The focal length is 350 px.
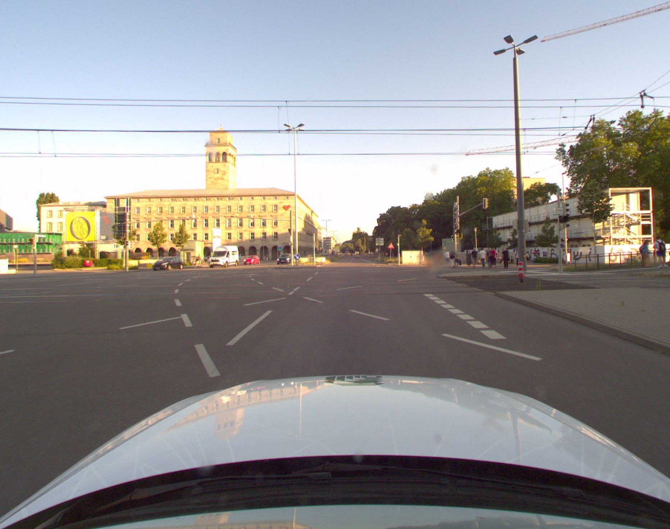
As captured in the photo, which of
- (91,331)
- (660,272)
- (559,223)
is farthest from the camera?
(559,223)

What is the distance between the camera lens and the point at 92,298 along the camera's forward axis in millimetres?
12127

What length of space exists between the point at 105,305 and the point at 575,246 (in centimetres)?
5366

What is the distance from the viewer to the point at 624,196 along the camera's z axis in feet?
136

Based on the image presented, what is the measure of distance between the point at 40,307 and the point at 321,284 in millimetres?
9280

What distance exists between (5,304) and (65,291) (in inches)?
155

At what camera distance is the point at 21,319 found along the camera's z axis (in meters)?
8.39

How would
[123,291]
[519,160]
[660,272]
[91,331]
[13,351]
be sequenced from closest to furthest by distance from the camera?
[13,351] → [91,331] → [123,291] → [660,272] → [519,160]

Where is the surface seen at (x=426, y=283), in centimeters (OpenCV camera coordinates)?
(390, 78, 1464)

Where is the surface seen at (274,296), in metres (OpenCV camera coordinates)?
(-1.96, 1.01, 11.59)

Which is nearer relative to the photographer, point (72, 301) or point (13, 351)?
point (13, 351)

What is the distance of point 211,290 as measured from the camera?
46.5ft

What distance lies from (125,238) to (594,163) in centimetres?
6797

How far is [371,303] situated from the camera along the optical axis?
9.53m

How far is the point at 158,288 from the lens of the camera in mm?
15649

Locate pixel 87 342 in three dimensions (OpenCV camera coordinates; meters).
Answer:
(-4.18, 1.29, 6.20)

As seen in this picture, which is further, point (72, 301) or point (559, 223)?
point (559, 223)

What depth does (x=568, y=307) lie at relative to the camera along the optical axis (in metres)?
7.28

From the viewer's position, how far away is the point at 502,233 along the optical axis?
220ft

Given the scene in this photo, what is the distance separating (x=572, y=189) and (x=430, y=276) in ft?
165

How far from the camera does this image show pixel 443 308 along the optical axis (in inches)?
332

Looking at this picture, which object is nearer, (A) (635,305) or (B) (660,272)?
(A) (635,305)

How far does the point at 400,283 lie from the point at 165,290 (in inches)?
380
